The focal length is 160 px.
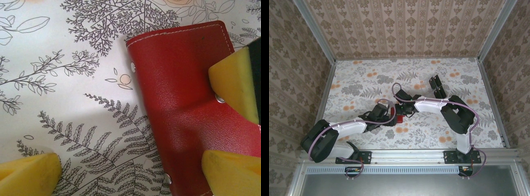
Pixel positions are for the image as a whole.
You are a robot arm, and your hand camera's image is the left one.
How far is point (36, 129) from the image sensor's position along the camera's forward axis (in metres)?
0.093

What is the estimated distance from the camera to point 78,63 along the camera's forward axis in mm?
103

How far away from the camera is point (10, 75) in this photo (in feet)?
0.309

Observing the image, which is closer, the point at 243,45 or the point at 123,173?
the point at 123,173

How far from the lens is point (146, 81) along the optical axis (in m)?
0.095

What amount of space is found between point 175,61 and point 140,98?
0.033 m

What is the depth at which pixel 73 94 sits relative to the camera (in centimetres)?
10.0

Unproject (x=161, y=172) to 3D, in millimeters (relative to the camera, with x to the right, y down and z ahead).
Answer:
(20, 50, 105)

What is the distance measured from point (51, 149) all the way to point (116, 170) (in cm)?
4.1

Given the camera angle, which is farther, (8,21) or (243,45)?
(243,45)

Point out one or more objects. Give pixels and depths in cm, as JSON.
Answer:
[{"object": "card holder", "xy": [187, 102], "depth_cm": 9.6}, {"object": "printed ferns", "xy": [82, 139], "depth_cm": 9.8}]

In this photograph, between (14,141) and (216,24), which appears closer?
(14,141)

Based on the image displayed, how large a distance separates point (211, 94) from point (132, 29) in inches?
2.76

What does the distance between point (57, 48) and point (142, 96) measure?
6.3 centimetres

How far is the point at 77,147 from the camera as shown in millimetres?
97

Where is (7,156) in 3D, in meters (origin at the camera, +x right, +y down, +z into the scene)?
(-0.070, 0.033, 0.089)

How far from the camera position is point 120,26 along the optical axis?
112 mm

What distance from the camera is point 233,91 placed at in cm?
7.7
